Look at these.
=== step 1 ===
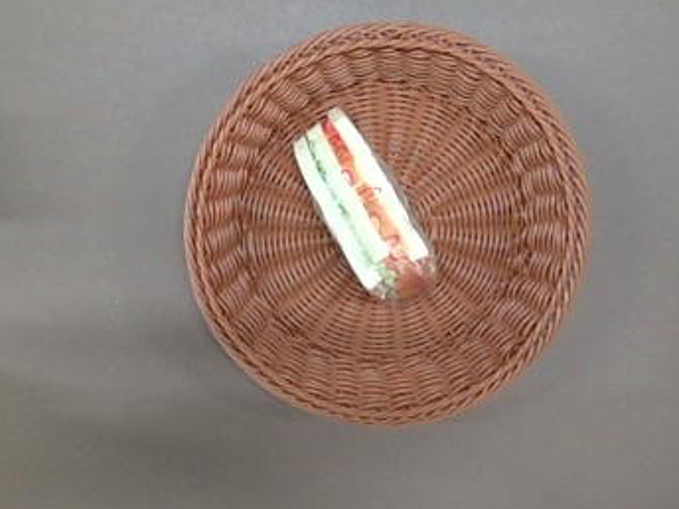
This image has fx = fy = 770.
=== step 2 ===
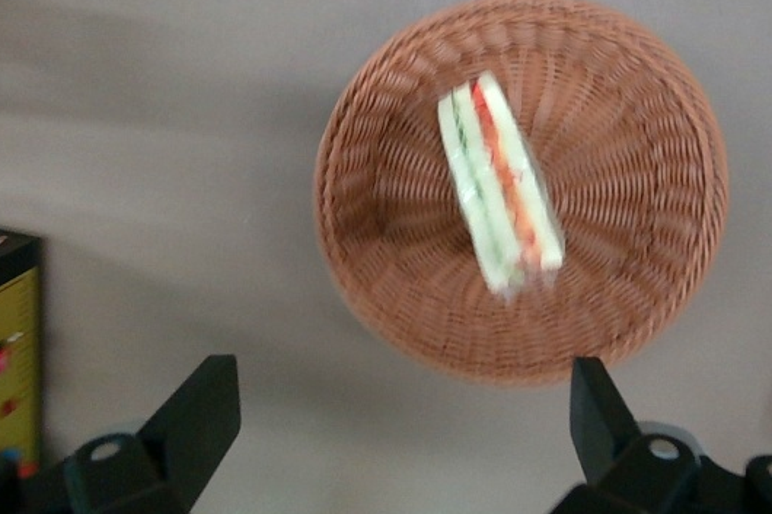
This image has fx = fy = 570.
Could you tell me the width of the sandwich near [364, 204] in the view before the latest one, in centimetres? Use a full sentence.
The sandwich near [364, 204] in the view before the latest one is roughly 5.1 centimeters across.
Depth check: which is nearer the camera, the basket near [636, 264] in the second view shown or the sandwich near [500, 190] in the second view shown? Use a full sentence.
Out of the basket near [636, 264] in the second view shown and the sandwich near [500, 190] in the second view shown, closest to the camera is the sandwich.
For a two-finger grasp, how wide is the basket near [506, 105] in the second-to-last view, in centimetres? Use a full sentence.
The physical width of the basket near [506, 105] in the second-to-last view comes out to 29.2 centimeters.
